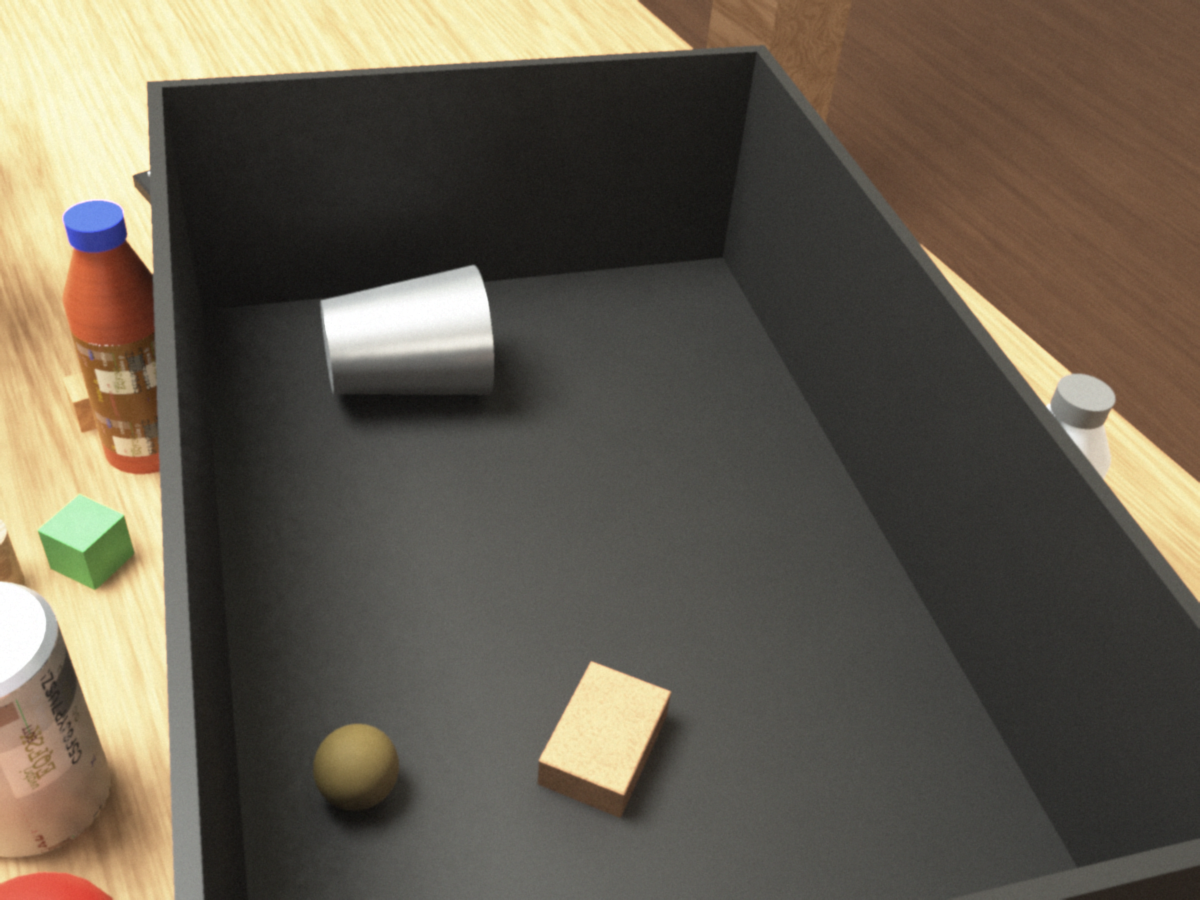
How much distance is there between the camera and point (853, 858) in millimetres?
601

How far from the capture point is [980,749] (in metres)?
0.651

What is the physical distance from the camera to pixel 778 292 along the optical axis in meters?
0.865

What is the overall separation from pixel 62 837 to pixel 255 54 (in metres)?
0.792

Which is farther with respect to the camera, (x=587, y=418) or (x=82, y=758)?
(x=587, y=418)

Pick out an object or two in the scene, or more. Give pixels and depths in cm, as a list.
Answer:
- cup (412,337): 76.2 cm
- bottle (114,333): 68.3 cm

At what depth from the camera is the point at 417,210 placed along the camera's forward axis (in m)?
0.860

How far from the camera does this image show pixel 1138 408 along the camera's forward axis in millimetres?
2046

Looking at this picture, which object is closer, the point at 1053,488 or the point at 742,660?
the point at 1053,488

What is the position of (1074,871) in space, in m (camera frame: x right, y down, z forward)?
(0.158, 0.140, 0.418)

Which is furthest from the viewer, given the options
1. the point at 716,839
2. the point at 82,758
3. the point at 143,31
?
the point at 143,31

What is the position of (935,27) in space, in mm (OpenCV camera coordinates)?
(815, -1026, 3057)

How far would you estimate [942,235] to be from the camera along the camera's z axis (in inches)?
93.75

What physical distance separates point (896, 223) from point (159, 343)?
15.58 inches

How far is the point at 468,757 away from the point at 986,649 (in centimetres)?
27.5

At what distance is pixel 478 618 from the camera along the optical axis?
2.263 feet

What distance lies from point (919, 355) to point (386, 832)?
0.372 metres

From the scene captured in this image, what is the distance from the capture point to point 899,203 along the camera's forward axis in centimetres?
245.4
